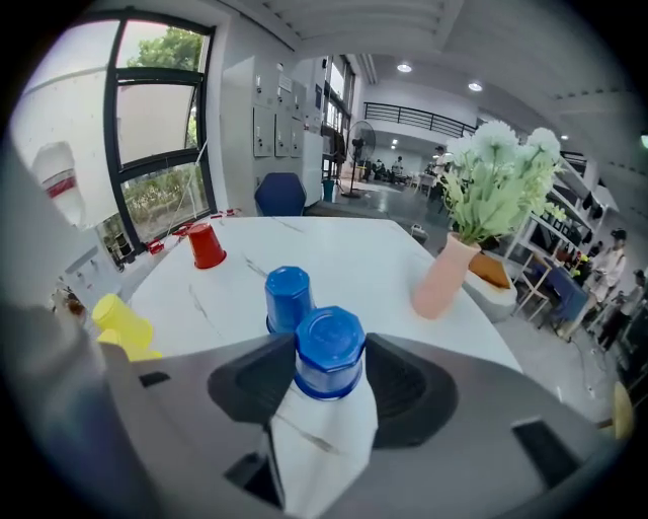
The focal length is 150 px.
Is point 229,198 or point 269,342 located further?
point 229,198

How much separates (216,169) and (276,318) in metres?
1.85

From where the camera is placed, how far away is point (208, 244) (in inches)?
10.03

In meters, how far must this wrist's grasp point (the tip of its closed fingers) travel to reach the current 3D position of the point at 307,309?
0.06

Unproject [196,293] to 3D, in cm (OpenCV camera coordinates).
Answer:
(-23.2, 6.2, 21.4)

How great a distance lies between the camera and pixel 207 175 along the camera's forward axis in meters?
1.29

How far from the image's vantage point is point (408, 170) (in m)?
4.65

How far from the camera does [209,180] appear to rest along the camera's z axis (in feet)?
4.37

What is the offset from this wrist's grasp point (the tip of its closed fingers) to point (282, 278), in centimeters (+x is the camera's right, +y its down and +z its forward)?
(-4.3, -3.1, 5.4)

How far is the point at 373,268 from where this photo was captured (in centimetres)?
31.5

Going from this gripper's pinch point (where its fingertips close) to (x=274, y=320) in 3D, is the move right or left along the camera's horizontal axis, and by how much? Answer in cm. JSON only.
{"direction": "left", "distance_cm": 5.7}

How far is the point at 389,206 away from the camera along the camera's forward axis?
9.107ft

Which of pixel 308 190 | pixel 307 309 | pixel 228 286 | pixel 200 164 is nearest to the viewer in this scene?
pixel 307 309

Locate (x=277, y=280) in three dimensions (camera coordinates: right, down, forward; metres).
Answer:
(-0.055, 0.024, 0.158)

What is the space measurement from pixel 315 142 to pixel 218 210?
5.194 feet

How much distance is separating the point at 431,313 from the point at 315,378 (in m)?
0.20

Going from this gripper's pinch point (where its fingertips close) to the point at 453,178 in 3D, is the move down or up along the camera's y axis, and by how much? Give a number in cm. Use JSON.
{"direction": "up", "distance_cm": 16.4}

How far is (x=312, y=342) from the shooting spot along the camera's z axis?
0.10 m

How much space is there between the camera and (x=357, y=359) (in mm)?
98

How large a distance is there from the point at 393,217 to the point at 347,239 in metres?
2.19

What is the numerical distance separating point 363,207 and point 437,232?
1.27 meters

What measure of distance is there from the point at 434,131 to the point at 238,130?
6239mm

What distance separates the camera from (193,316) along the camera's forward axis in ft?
0.59

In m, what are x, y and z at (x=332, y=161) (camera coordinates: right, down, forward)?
(0.065, -2.031, 2.919)

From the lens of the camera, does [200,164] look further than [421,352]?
Yes

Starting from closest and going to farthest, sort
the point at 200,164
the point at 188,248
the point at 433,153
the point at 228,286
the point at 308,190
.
the point at 228,286
the point at 188,248
the point at 200,164
the point at 308,190
the point at 433,153
